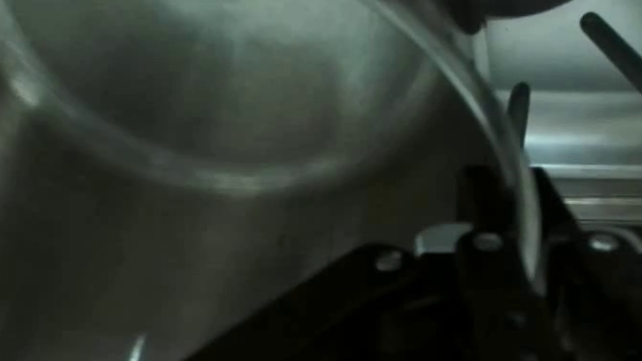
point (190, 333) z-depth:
8.8 inches
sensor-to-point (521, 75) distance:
12.5 inches
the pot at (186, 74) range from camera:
8.9 inches
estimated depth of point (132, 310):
8.9 inches
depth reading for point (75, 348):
8.6 inches
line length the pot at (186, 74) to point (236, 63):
0.7 inches
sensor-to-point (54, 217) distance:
9.0 inches
